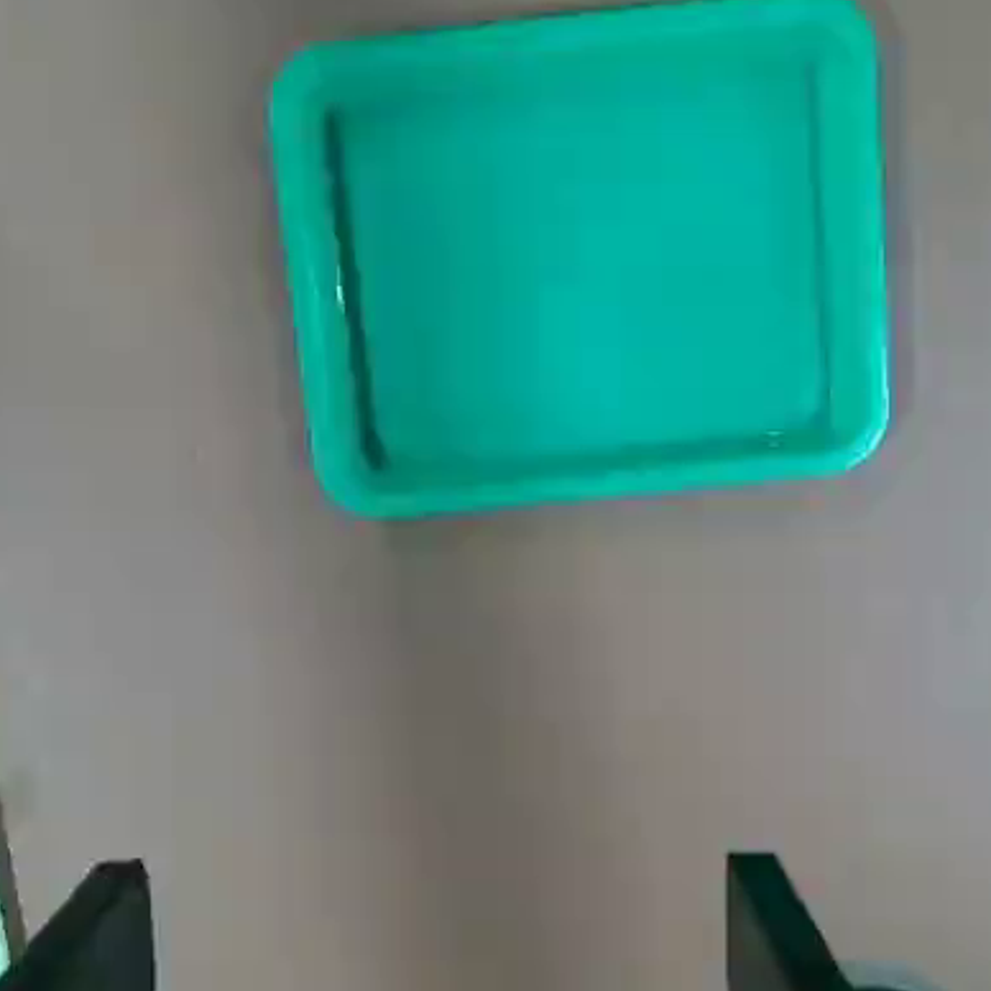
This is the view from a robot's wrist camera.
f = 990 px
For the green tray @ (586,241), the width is 33.3 cm.
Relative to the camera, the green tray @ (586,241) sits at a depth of 57.4 cm.
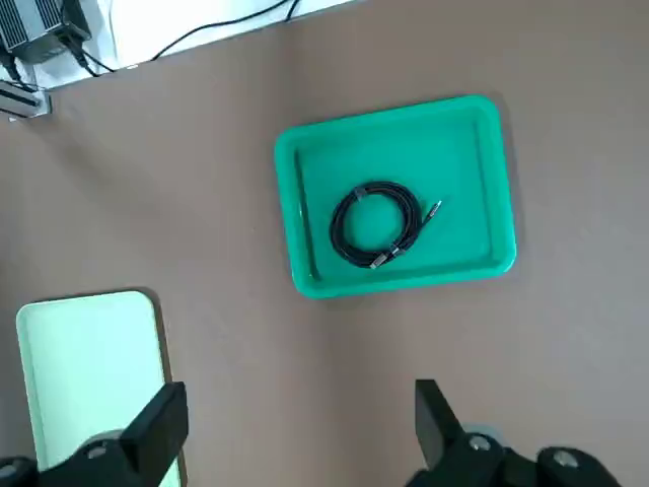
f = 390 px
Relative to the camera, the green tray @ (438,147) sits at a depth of 59.4 cm.
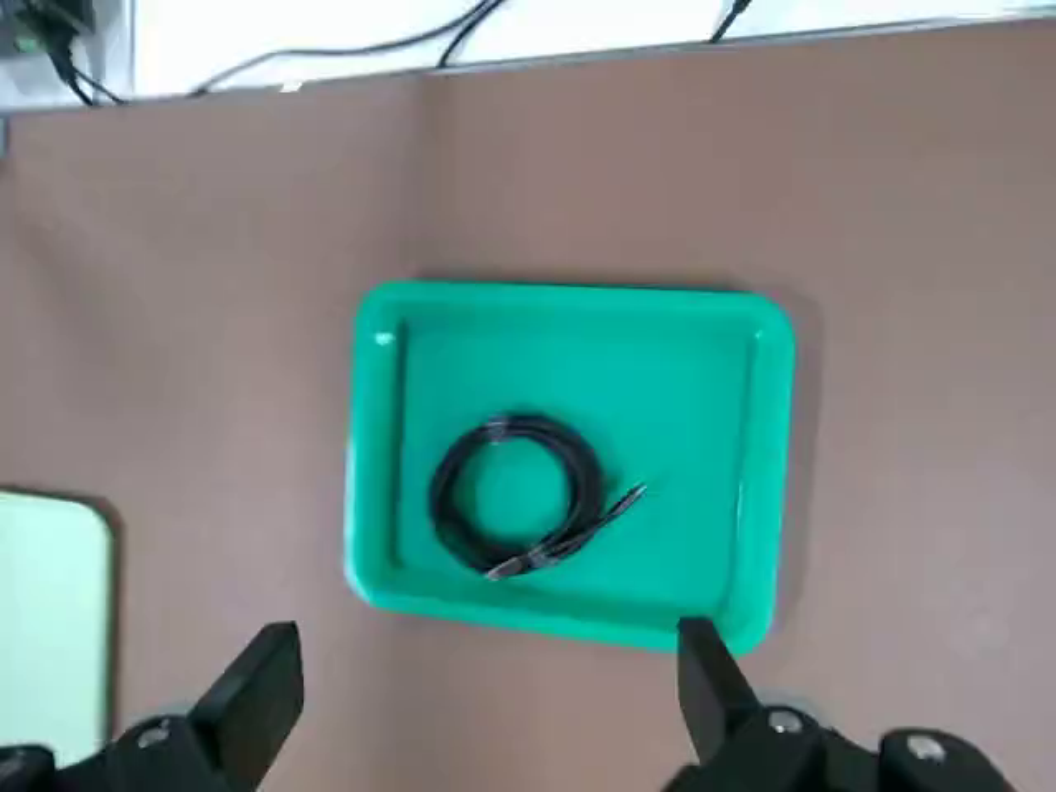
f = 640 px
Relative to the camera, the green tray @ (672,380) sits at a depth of 48.8 cm.
